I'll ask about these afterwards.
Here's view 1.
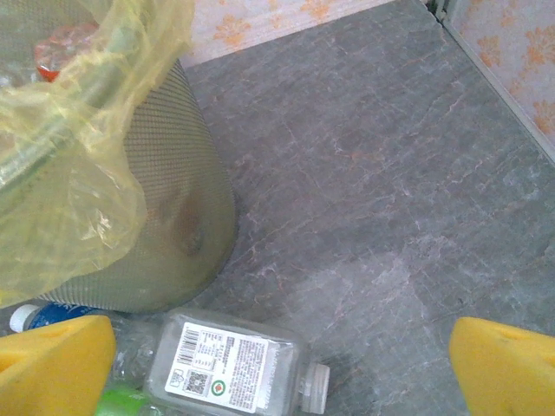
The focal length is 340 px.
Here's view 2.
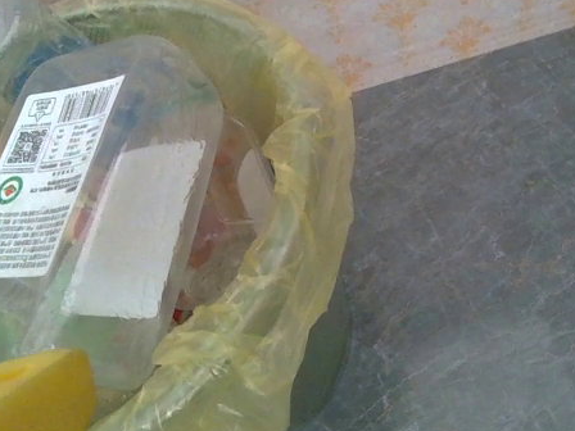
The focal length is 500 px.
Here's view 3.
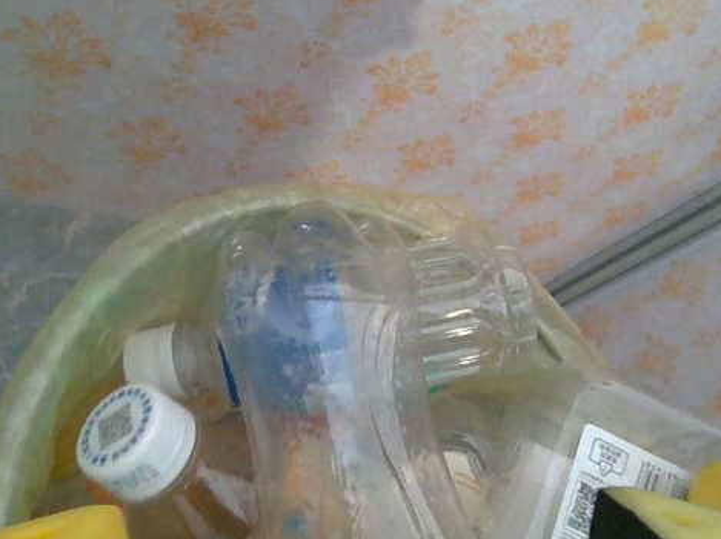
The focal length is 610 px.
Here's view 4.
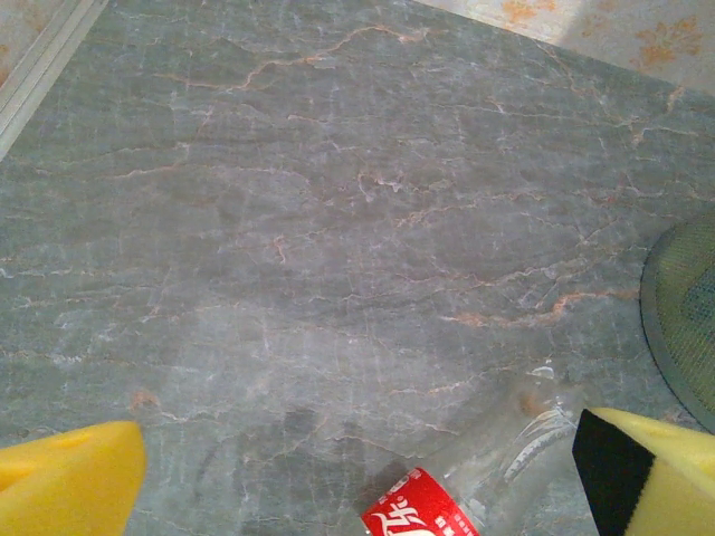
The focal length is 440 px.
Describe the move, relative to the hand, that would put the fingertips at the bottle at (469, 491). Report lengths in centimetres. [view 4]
7.6 right; 19.3 down; 13.2 forward

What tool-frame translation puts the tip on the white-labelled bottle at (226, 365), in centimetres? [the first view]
4.9 left; 18.8 down; 14.0 forward

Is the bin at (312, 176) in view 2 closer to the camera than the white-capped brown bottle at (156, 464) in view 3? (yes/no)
No.

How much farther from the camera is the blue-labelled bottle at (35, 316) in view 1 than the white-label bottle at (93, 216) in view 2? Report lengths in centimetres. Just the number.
16.3

